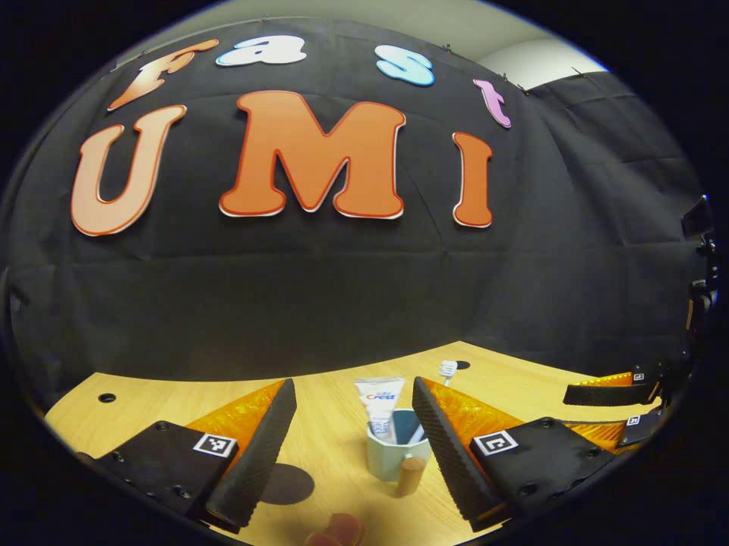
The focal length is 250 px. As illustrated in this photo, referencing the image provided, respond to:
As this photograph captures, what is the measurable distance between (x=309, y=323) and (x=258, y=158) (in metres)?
0.389

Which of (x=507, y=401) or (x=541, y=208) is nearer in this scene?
(x=507, y=401)

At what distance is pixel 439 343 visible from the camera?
26.22 inches

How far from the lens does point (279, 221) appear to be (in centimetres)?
42.1

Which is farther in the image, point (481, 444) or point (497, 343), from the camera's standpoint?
point (497, 343)

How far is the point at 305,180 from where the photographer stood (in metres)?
0.418

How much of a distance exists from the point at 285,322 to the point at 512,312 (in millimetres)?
716

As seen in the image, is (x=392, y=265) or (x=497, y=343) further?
(x=497, y=343)

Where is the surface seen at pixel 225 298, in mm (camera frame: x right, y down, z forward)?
(-262, 54, 406)

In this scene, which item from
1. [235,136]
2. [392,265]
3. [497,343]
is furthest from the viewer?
[497,343]

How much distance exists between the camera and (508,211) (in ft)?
2.195

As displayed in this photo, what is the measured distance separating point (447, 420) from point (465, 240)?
604 millimetres

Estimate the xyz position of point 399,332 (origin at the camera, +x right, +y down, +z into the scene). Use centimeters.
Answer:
(8.8, 16.9, 58.7)

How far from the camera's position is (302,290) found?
18.49 inches

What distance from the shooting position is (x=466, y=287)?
65.0 centimetres

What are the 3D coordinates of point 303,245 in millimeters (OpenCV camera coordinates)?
(-116, -61, 450)

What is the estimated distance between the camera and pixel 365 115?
435mm

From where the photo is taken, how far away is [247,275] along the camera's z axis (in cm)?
41.5

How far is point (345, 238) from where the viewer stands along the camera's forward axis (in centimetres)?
48.3

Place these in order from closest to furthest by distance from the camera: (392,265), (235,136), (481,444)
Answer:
(481,444), (235,136), (392,265)

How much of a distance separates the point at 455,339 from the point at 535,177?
707 millimetres

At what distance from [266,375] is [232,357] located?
3.64 inches

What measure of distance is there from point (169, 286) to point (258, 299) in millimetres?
185
